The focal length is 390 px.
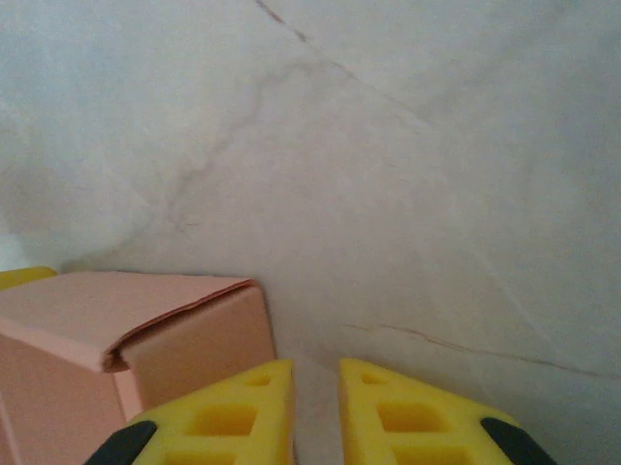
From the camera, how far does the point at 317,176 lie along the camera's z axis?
0.283 feet

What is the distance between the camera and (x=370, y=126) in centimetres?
7.6

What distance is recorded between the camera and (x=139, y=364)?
0.077m

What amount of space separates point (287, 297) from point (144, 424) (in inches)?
1.76

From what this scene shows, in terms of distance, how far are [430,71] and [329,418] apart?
8.4 centimetres

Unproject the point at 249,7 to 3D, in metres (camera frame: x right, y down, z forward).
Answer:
(-0.014, -0.050, 0.087)

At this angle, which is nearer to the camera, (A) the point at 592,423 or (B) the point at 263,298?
(A) the point at 592,423

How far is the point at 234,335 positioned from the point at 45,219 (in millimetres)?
141

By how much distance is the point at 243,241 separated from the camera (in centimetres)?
10.5

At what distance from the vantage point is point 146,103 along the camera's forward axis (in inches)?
4.60

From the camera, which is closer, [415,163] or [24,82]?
[415,163]

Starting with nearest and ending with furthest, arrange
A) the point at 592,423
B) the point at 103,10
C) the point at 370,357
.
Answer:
the point at 592,423 → the point at 370,357 → the point at 103,10

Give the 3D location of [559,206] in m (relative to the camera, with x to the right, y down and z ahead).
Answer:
(0.039, -0.004, 0.061)

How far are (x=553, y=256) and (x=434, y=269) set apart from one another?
2.0 cm

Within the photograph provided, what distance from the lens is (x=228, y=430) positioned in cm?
7.2

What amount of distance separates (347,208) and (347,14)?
0.038 m

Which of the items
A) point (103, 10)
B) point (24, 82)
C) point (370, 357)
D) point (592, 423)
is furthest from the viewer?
point (24, 82)

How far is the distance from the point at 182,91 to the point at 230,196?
0.032 metres

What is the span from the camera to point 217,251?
11.2cm

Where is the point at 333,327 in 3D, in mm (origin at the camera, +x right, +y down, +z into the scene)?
(5, 22, 93)

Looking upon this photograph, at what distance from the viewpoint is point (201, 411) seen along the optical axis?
0.228 ft

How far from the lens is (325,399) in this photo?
100 millimetres
